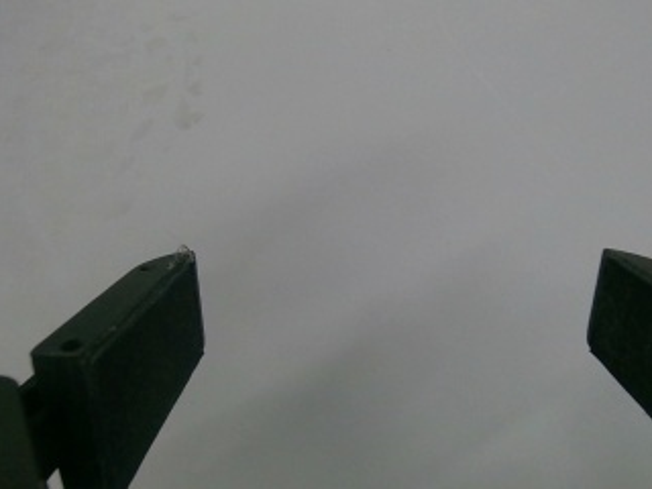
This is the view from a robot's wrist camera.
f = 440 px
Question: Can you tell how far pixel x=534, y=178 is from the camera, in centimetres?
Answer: ~17.2 centimetres

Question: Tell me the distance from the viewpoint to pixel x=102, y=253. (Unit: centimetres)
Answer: ~17.6 centimetres

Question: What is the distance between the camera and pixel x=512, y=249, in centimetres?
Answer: ~15.6 centimetres

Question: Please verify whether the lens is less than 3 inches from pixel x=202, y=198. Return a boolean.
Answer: false

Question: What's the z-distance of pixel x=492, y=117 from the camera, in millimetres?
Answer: ~193 millimetres

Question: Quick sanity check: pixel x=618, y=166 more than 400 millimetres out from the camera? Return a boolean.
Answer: false

